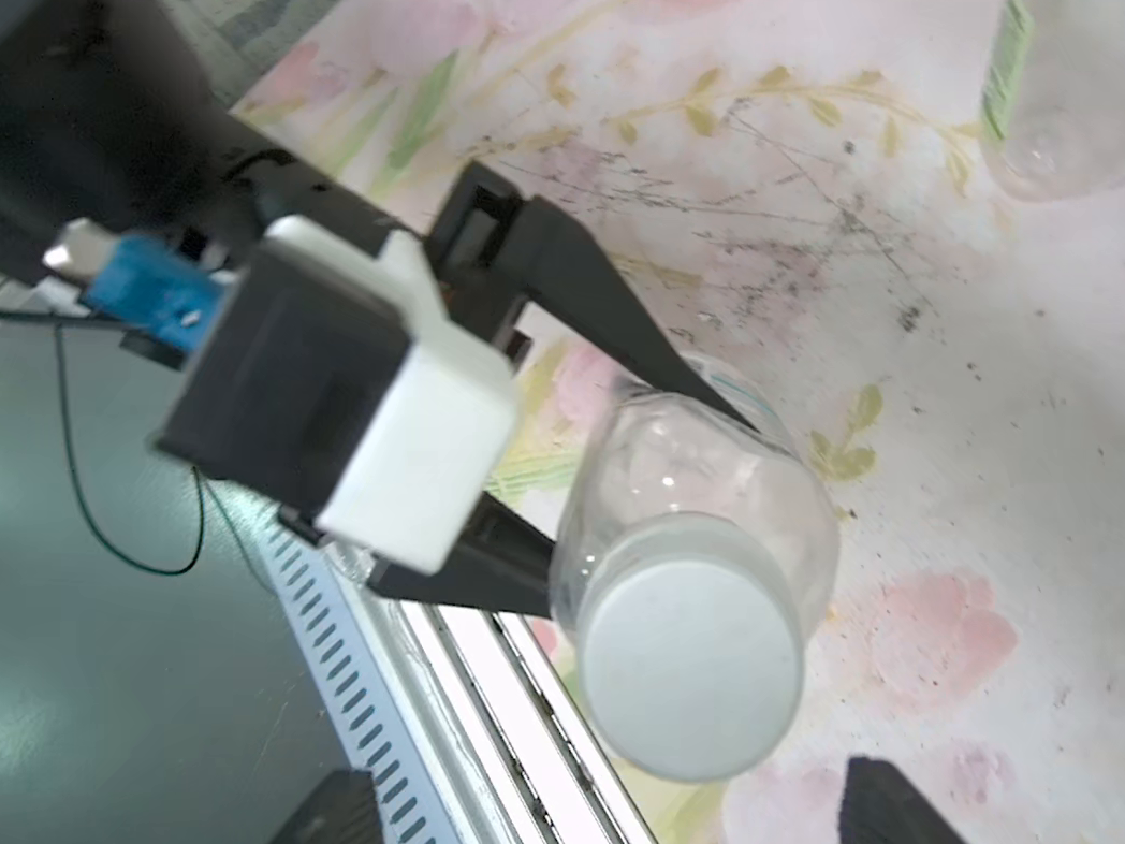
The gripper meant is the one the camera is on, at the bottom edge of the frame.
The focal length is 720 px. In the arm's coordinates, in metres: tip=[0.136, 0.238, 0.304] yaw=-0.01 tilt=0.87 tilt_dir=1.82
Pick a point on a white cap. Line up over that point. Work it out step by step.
White cap: pixel (685, 643)
Going straight down, the gripper lands at: (656, 778)
Offset right in the picture ≈ 0.008 m
Offset up in the picture ≈ 0.019 m
Picture right, in the arm's axes = (cos(yaw), sin(yaw)) = (cos(-0.01), sin(-0.01)) = (1.000, -0.010)
Picture up, in the arm's axes = (-sin(yaw), cos(yaw)) = (0.010, 1.000)
Move = offset right × picture right + offset up × picture up = 0.008 × (1.000, -0.010) + 0.019 × (0.010, 1.000) = (0.008, 0.019) m
Goal = tip + move = (0.136, 0.238) + (0.008, 0.019) = (0.144, 0.257) m
Distance to move = √(0.008² + 0.019²) = 0.021 m
Lined up to begin with (within 0.02 m)? 0.021 ≥ 0.02, so no
